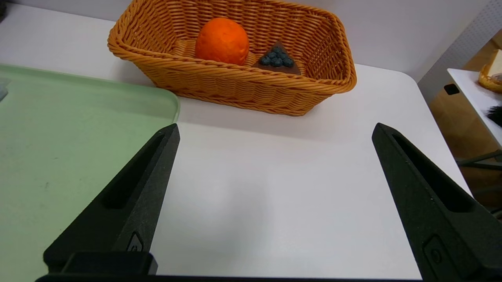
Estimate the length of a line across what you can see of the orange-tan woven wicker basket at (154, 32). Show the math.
Physical size ≈ 29.6 cm
Edges: (112, 29), (354, 70)
Size in the image = sqrt((354 - 112)^2 + (70 - 29)^2) = 245 px
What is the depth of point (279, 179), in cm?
31.0
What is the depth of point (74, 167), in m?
0.28
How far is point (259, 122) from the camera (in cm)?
36.4
